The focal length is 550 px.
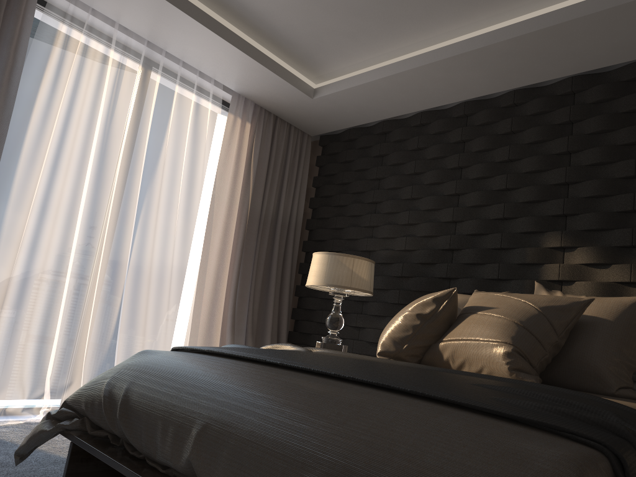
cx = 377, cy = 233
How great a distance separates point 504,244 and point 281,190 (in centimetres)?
218

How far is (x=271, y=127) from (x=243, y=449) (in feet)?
12.1

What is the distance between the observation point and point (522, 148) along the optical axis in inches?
141

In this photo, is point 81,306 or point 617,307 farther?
point 81,306

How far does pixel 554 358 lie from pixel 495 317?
33cm

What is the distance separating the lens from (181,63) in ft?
13.0

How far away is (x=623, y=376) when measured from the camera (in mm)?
2214

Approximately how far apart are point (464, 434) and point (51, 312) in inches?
117

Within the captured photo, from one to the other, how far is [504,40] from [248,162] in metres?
2.28

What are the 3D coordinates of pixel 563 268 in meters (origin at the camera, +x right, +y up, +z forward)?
(1.08, -0.20, 3.18)

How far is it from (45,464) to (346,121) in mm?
3232

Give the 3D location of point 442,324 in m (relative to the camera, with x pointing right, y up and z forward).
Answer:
(0.29, -0.41, 2.45)

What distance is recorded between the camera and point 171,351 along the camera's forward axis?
213 cm

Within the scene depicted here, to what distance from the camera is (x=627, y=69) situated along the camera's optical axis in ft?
10.5

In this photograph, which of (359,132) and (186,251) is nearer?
(186,251)

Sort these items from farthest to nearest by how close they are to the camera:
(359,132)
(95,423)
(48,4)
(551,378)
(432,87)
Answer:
1. (359,132)
2. (432,87)
3. (48,4)
4. (551,378)
5. (95,423)

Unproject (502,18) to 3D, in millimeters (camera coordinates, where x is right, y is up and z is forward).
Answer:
(740, 1278, 3252)

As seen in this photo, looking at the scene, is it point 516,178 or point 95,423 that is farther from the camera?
point 516,178

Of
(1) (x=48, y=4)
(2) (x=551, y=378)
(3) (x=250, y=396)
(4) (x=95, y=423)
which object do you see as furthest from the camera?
(1) (x=48, y=4)

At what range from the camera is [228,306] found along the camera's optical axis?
4210 millimetres

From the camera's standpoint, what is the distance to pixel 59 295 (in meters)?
3.23

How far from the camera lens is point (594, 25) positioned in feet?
9.53

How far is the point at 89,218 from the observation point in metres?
3.45
